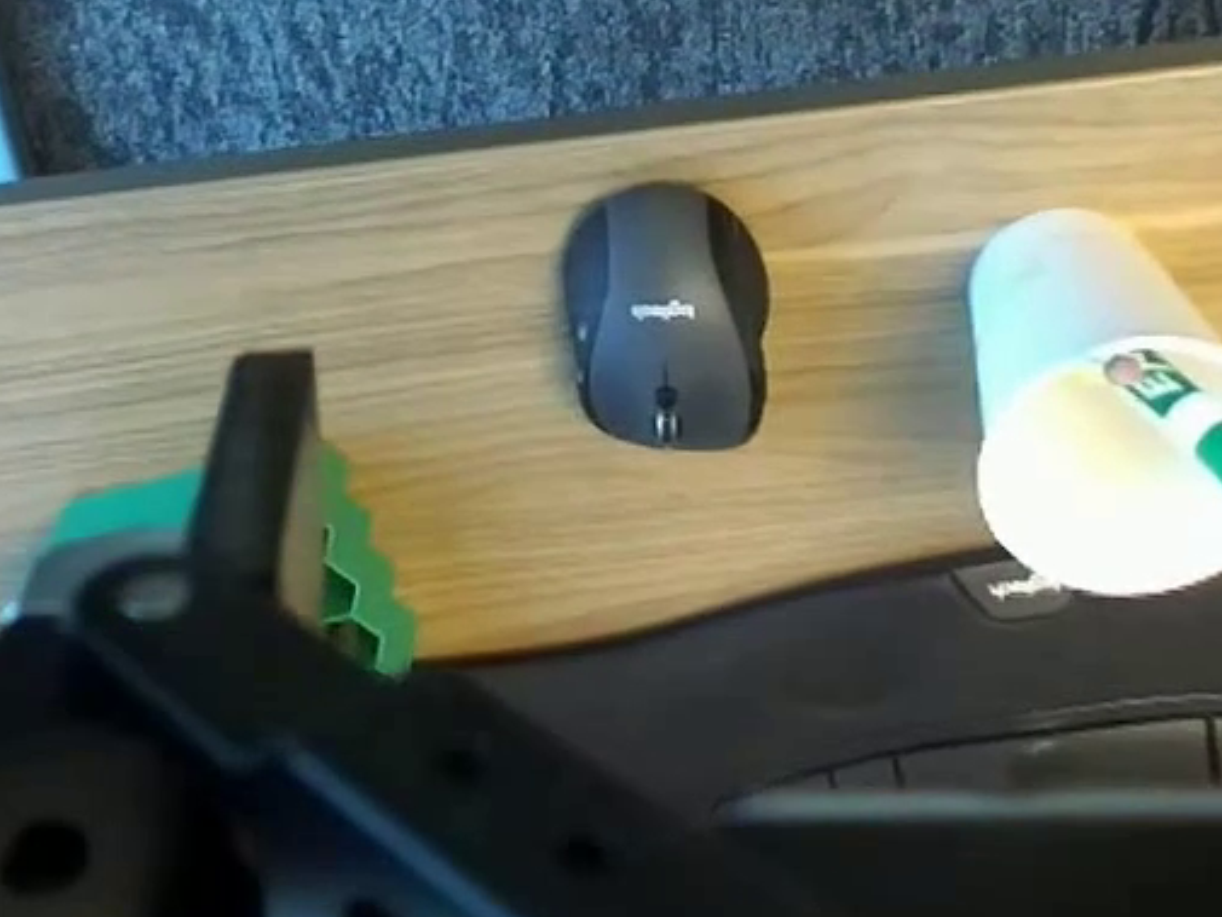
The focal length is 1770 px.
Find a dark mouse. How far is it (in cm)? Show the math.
Position in the image: (669, 284)
Edges: (665, 185), (665, 446)
Apparent span = 446 − 185 = 261 px
Actual span ≈ 8.7 cm
Depth = focal length × actual span ÷ apparent span = 1770 × 8.7 ÷ 261 = 59.0 cm
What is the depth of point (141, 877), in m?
0.116
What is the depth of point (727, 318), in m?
0.574
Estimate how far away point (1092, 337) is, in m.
0.517
